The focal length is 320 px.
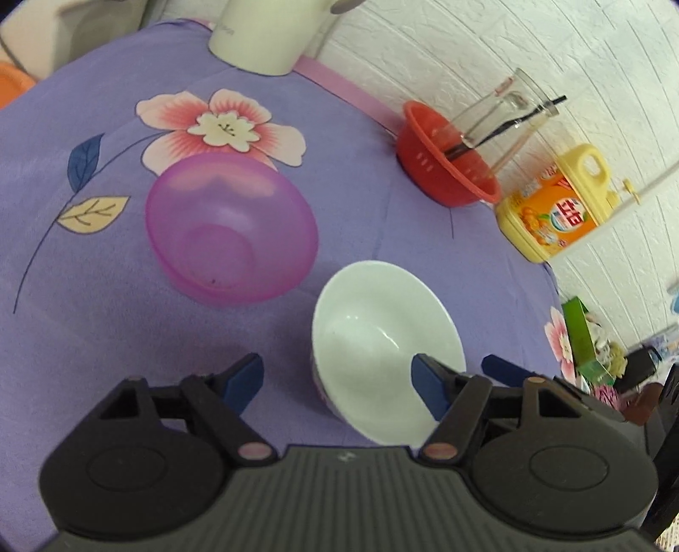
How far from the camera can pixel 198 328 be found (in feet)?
0.534

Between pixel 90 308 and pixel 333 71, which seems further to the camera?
pixel 333 71

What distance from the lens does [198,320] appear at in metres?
0.165

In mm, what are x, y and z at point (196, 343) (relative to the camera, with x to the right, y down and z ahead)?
(-85, 34, 158)

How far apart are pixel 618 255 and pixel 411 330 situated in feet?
2.517

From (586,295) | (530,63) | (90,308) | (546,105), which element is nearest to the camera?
(90,308)

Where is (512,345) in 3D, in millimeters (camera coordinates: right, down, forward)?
(199, 78, 349)

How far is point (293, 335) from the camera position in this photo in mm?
197

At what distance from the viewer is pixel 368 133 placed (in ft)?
1.279

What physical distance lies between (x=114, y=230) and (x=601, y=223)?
65.1 cm

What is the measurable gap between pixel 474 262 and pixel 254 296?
0.315 m

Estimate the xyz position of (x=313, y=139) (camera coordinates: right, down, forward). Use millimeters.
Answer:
(-40, -151, 311)

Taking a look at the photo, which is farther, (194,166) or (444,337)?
(444,337)

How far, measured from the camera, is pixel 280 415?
0.547 feet

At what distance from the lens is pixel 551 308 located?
50.4 centimetres

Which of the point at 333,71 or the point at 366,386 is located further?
the point at 333,71

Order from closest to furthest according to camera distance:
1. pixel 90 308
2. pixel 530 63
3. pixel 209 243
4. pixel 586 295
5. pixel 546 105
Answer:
1. pixel 90 308
2. pixel 209 243
3. pixel 546 105
4. pixel 530 63
5. pixel 586 295

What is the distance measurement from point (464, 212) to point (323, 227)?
277 millimetres

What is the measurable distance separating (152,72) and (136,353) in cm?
28.2

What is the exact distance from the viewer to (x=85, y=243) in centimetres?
13.8

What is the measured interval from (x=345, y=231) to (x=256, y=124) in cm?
14.0

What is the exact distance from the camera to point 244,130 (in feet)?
0.843

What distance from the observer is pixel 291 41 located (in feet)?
0.990
